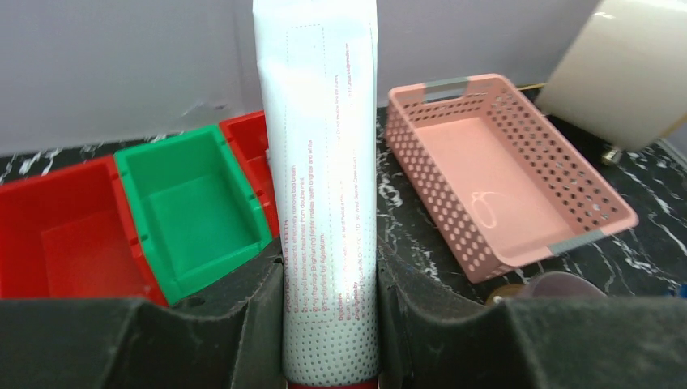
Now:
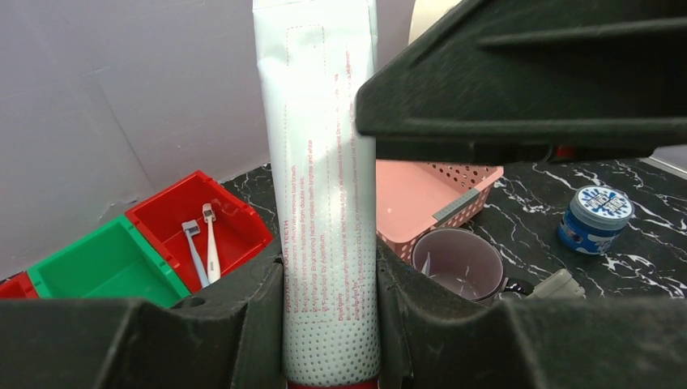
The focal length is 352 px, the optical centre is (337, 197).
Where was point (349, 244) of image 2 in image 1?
moved
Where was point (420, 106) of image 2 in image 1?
out of view
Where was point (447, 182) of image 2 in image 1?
[553, 201]
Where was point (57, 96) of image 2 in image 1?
out of view
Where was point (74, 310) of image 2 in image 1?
on the gripper
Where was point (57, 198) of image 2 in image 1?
[150, 82]
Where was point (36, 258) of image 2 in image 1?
[115, 134]
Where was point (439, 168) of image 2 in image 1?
[551, 183]
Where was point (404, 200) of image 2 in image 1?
[501, 204]
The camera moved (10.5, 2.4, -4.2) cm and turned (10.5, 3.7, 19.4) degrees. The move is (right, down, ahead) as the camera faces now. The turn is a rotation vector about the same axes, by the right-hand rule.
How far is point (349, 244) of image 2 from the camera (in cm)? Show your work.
In image 1: it moved, so can't triangulate
Depth by eye ~ 10.4 cm
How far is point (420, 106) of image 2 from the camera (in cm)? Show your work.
In image 1: out of view, so can't triangulate
Depth by eye ~ 8.6 cm
